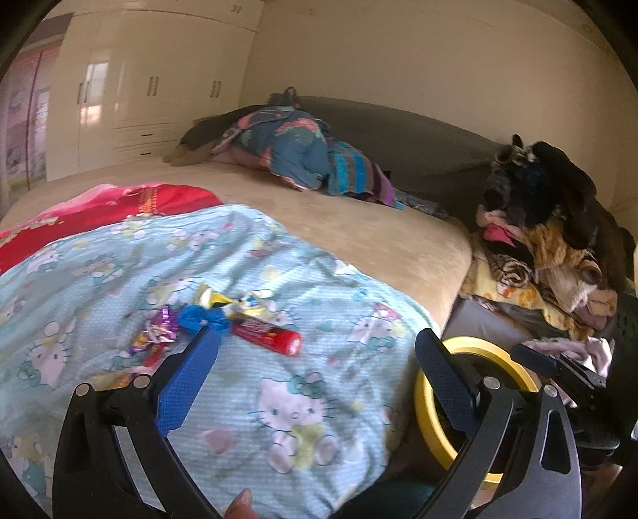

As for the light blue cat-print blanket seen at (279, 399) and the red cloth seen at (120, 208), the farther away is the red cloth.
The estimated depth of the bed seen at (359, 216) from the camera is 92.7 cm.
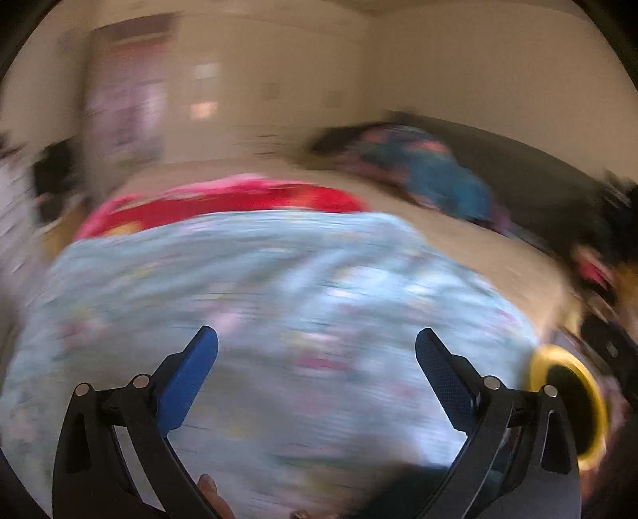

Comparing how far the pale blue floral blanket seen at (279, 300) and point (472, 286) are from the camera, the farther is point (472, 286).
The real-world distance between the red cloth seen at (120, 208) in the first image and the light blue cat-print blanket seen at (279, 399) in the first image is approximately 65.4 cm.
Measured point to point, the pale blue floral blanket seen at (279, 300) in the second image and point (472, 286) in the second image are 40.7 cm apart.
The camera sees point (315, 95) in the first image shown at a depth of 192.6 cm.
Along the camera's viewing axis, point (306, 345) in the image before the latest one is 32.5 cm out.
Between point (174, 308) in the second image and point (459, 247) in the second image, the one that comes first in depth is point (174, 308) in the second image.
